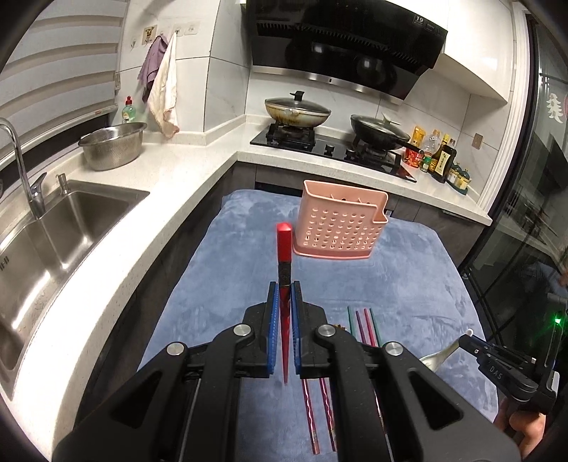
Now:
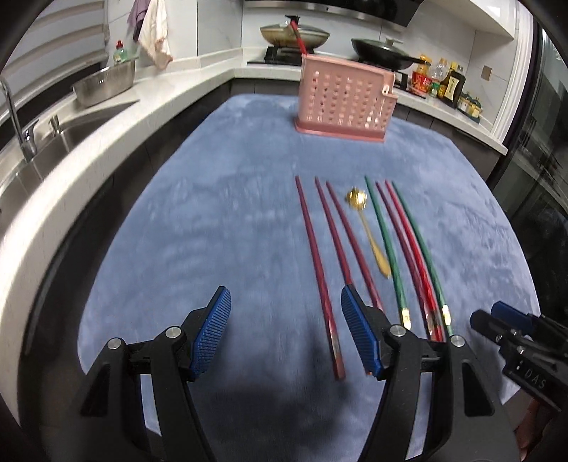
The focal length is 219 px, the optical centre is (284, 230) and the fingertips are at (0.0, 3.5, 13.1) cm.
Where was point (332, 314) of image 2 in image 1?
[312, 418]
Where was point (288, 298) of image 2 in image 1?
[285, 409]
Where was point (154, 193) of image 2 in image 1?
[176, 315]
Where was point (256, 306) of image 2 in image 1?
[265, 414]
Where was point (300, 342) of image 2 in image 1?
[292, 434]
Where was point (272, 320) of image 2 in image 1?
[275, 422]
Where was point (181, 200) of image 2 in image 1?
[201, 328]
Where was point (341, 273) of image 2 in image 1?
[320, 393]
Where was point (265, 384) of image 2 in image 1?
[270, 456]
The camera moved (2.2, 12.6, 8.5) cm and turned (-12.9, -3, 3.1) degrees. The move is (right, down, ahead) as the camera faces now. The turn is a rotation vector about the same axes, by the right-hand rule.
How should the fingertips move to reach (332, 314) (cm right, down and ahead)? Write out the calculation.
In image 1: (312, 418)
Lens distortion: too large to triangulate
Depth ≈ 17.7 cm
Right of the camera ≈ 4.1 cm
Down from the camera ≈ 7.3 cm
From the fingertips = (right, down, depth) - fingertips = (4.1, 7.3, 17.7) - (0.0, 3.5, 13.1) = (4.1, 3.8, 4.6) cm
Between the fingers? no
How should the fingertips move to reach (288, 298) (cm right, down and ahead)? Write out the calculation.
In image 1: (285, 409)
Lens distortion: too large to triangulate
Depth ≈ 18.5 cm
Right of the camera ≈ 0.3 cm
Down from the camera ≈ 6.0 cm
From the fingertips = (right, down, depth) - fingertips = (0.3, 6.0, 18.5) - (0.0, 3.5, 13.1) = (0.3, 2.5, 5.4) cm
Between the fingers? no
